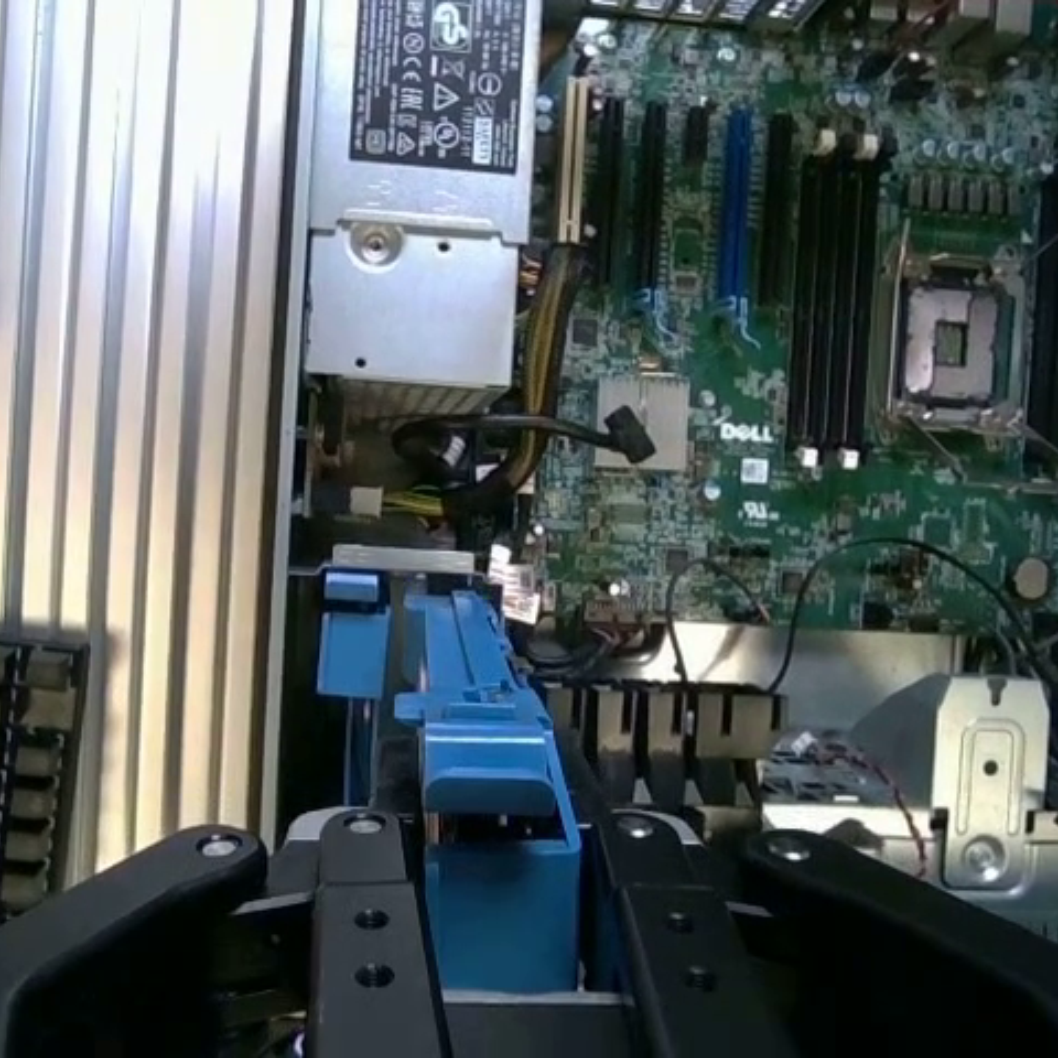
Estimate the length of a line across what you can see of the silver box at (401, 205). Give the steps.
Physical size ≈ 6.6 cm
Edge pixels: (312, 201), (530, 212)
Size in the image = √((530 − 312)² + (212 − 201)²) = 218 px
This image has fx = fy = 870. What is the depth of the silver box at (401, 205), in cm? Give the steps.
Depth = focal length × physical size / size in the image = 870 × 6.6 / 218 = 26.3 cm
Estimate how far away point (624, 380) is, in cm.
41.3
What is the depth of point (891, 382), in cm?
42.6
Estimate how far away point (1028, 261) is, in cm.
43.2
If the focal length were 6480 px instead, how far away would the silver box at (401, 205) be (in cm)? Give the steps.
Depth = focal length × physical size / size in the image = 6480 × 6.6 / 218 = 196.2 cm
